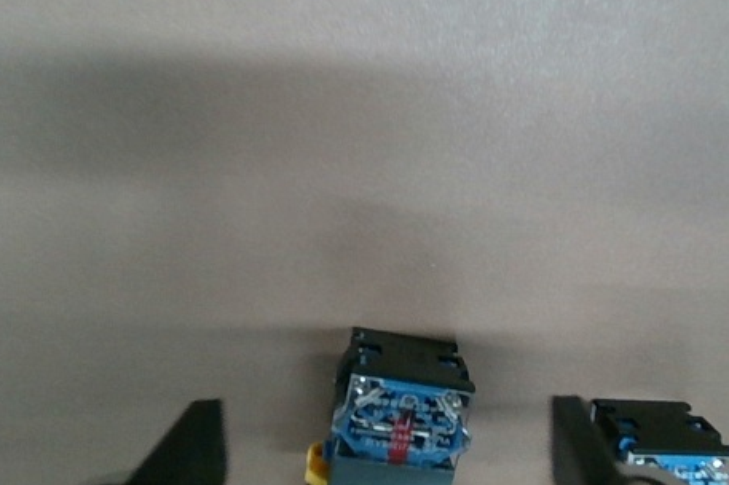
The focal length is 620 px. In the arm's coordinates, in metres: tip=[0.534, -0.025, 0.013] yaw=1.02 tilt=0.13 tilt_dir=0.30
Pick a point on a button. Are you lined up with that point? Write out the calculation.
Button: at (399, 418)
Where the gripper would land: (387, 413)
Gap right in the image ≈ 0.003 m
Gap up in the image ≈ 0.002 m
Image right, in the arm's axes = (cos(yaw), sin(yaw)) = (cos(1.02), sin(1.02)) = (0.523, 0.852)
Image up, in the arm's axes = (-sin(yaw), cos(yaw)) = (-0.852, 0.523)
Move = gap right * image right + gap up * image up = 0.003 * (0.523, 0.852) + 0.002 * (-0.852, 0.523) = (0.000, 0.004) m
Goal = tip + move = (0.534, -0.025) + (0.000, 0.004) = (0.534, -0.021) m
Distance to move = sqrt(0.000^2 + 0.004^2) = 0.004 m
Lined up (within 0.02 m)? 0.004 < 0.02, so yes
